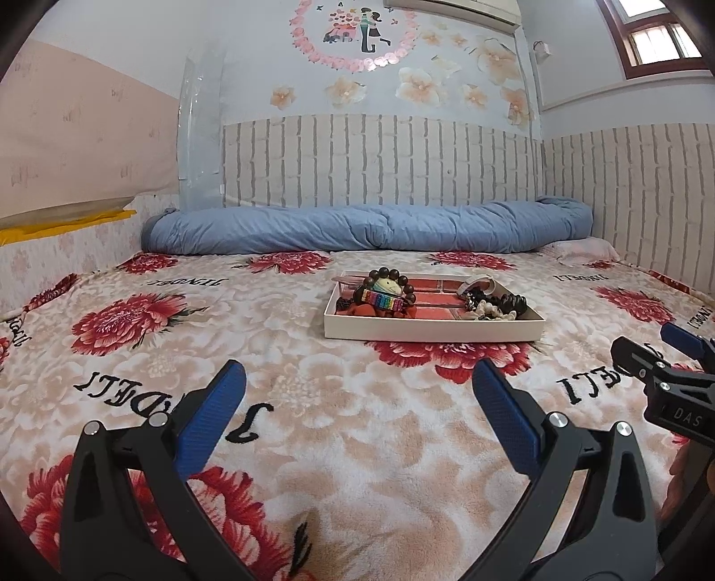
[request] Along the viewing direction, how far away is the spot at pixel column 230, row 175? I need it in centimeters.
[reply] 124.9
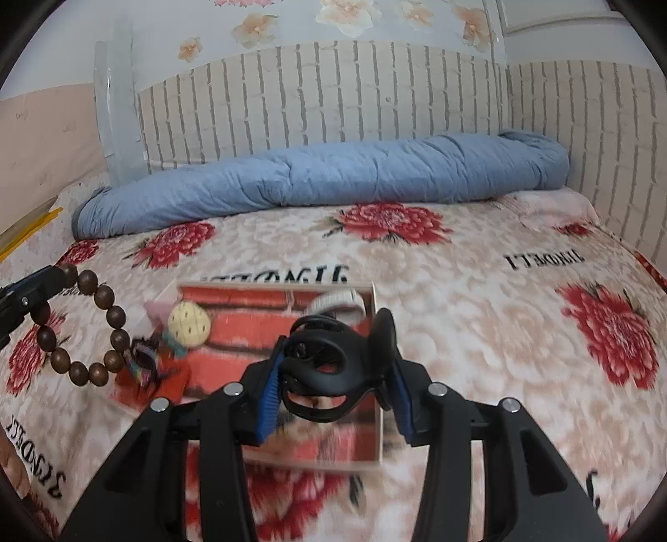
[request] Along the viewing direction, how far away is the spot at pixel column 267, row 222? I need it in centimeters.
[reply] 63.9
